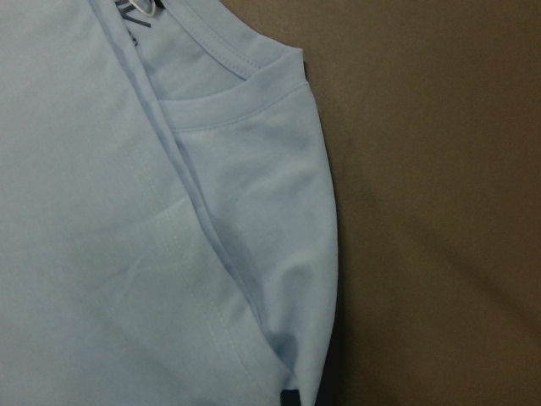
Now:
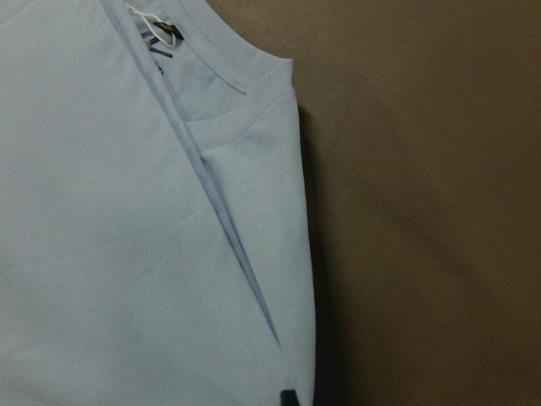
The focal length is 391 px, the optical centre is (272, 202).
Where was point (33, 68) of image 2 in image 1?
out of view
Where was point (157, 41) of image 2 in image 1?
[133, 8]
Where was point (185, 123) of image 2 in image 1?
[160, 101]
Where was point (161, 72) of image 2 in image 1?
[135, 43]
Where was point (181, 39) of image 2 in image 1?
[162, 8]
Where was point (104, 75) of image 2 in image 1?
[67, 44]
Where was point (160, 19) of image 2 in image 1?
out of view
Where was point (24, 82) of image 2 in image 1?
out of view
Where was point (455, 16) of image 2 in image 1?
out of view
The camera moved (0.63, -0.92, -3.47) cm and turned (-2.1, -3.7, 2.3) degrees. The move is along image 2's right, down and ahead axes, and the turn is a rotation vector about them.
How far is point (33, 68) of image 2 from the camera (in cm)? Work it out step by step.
In image 1: out of view, so can't triangulate
Depth ≈ 27.5 cm
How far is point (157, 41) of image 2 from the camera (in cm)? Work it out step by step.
In image 1: (133, 8)
Lens distortion: small
With the camera's turn undone = (133, 8) rotated by (2.1, 3.7, -2.3) degrees = (151, -1)
Shift in y = -1 - 41 = -42 px
Pixels from centre = -1 - 202 = -203 px
Depth = (focal length × move down - pixels from centre × move ahead) / shift = (391 × (-0.92) - (-203) × (-3.47)) / (-42) = (-359.72 - 704.41) / (-42) = -1064.13 / (-42) = 25.3 cm
